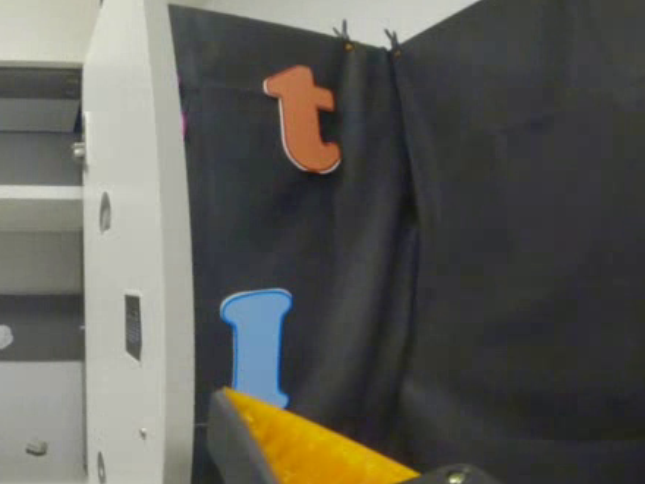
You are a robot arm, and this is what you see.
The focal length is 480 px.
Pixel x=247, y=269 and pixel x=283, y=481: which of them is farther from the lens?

Probably pixel x=247, y=269.

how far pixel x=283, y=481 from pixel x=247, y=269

73.5 centimetres or so.

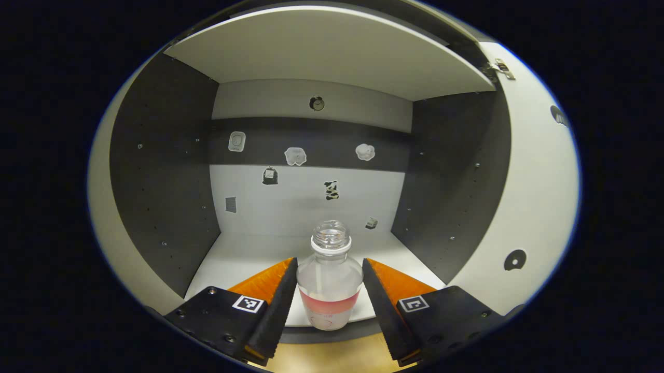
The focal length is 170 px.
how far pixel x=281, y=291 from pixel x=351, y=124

34.9 centimetres or so.

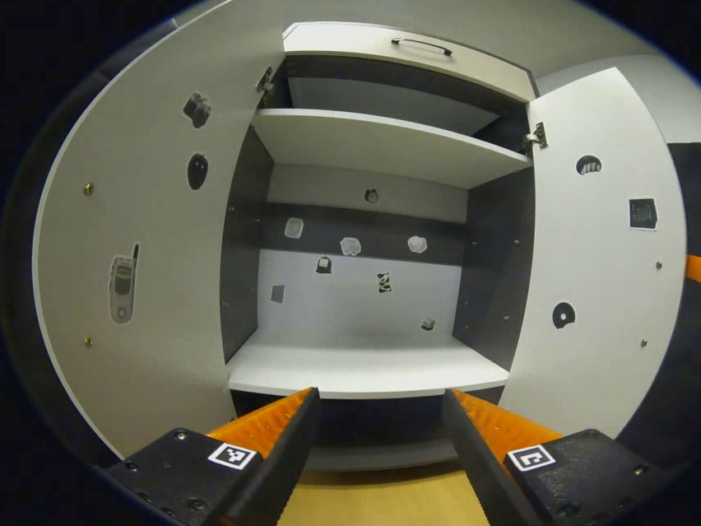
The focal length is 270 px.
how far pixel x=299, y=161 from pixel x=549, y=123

52.0 centimetres or so.

